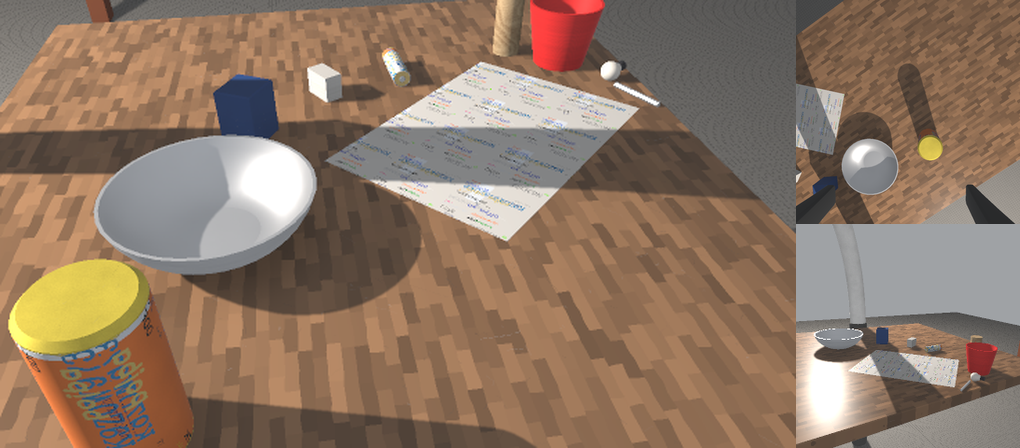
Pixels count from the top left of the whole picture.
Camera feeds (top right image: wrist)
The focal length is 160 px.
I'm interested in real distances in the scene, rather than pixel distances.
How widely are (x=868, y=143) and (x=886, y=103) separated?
0.144 metres

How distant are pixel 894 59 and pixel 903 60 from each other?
3.1 cm

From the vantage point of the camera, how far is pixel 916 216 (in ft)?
1.778

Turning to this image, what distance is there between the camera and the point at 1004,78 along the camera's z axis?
19.53 inches

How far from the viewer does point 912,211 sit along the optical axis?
0.542 metres

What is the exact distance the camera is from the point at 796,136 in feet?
1.848

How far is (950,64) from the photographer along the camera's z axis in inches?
20.02

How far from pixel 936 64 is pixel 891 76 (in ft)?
0.495

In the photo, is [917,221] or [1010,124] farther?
[917,221]

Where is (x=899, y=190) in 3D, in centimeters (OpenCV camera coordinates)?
(-2.8, 26.6, 54.3)

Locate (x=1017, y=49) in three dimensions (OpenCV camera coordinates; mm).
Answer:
(354, -200, 488)

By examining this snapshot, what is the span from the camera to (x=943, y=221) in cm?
125.1

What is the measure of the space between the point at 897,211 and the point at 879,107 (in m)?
0.359

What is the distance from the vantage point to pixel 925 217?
540mm

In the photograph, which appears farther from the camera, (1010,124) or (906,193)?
(906,193)

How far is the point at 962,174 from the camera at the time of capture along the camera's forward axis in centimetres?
52.2
